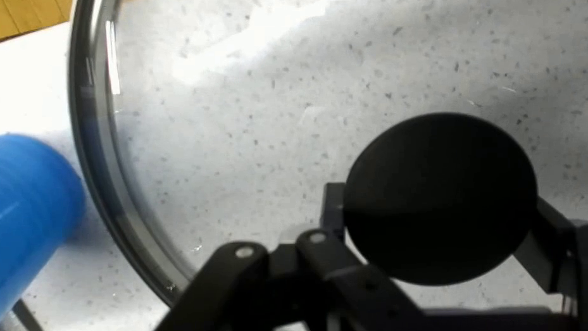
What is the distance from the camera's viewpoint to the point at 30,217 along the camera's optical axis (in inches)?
7.78

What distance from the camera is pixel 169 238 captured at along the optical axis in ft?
0.781

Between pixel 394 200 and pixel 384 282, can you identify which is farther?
pixel 394 200

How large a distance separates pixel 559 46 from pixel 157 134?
17.6 centimetres

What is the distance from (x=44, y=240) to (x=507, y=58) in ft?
0.680

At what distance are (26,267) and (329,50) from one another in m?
0.148

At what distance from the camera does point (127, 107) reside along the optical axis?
0.700 feet

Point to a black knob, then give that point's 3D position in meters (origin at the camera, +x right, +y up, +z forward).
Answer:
(440, 197), at (0.045, -0.010, 0.138)

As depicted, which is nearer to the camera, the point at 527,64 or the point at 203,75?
the point at 527,64

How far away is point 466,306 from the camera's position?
0.231 meters

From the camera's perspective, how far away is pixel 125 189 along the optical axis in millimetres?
226

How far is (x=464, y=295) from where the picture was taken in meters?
0.229

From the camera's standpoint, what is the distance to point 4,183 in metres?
0.194

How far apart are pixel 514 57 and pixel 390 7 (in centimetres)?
5.5

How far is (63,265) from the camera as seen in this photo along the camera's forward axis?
254 millimetres

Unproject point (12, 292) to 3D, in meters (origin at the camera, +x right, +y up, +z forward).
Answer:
(-0.105, -0.048, 0.187)

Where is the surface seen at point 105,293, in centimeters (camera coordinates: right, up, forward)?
(-9.9, -6.8, 25.8)

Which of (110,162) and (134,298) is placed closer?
(110,162)
